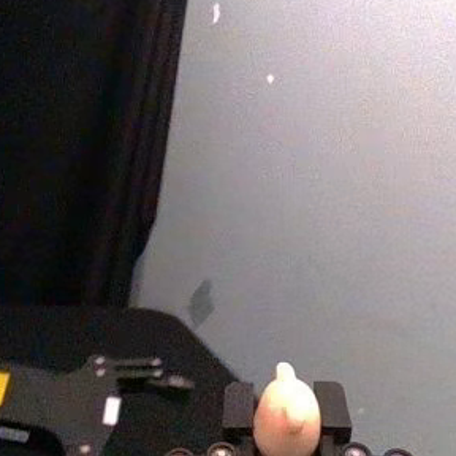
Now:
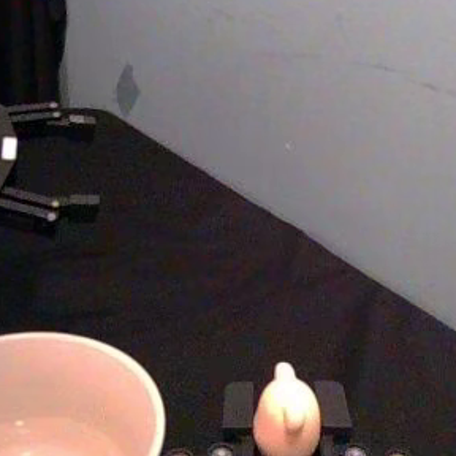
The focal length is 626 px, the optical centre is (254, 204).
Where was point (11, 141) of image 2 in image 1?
[114, 402]
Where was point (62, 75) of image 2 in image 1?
[138, 268]
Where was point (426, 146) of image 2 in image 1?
out of view
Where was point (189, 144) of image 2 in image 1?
[255, 376]
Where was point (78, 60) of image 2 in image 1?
[157, 261]
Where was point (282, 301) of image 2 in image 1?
out of view
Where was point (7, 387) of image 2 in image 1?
out of view
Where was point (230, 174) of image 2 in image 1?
hidden
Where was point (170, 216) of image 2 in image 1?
out of view
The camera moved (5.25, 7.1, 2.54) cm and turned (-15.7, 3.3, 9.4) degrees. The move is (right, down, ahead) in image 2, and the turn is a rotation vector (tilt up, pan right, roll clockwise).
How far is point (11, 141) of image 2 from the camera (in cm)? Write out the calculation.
Match in image 1: (114, 402)
Lens distortion: small
Without the rotation = (114, 402) rotated by (15.7, -3.3, -9.4) degrees = (103, 248)
Parallax in y = 248 - 141 = 107 px
Pixels from centre = 248 - 204 = 44 px
Depth = (focal length × move down - pixels from centre × move ahead) / parallax = (626 × 7.1 - 44 × 2.54) / 107 = (4444.6 - 111.76) / 107 = 4332.84 / 107 = 40.5 cm
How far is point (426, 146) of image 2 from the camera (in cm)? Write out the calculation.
Match in image 1: out of view, so can't triangulate
Depth ≈ 48.5 cm
